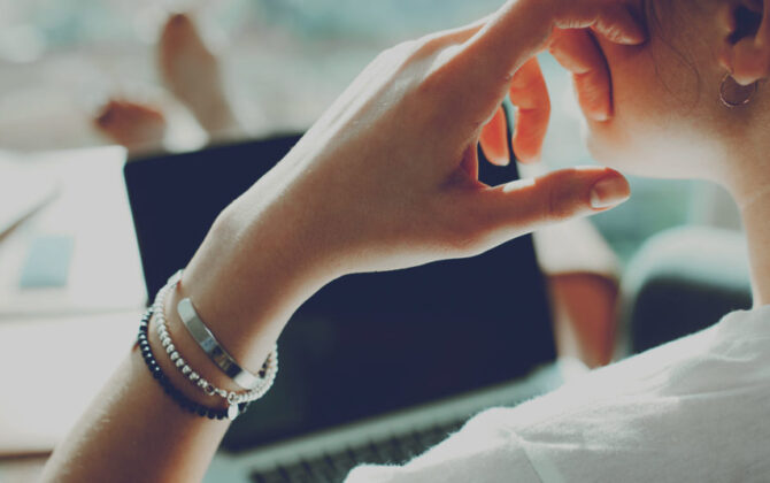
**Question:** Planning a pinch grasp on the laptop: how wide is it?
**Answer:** Edge to edge, the laptop spans 264 mm.

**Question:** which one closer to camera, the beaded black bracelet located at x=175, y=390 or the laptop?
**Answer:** Between the laptop and the beaded black bracelet located at x=175, y=390, the nearer to the camera turns out to be the beaded black bracelet.

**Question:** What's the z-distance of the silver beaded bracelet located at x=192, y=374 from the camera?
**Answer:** The scene depth at the silver beaded bracelet located at x=192, y=374 is 353 mm.

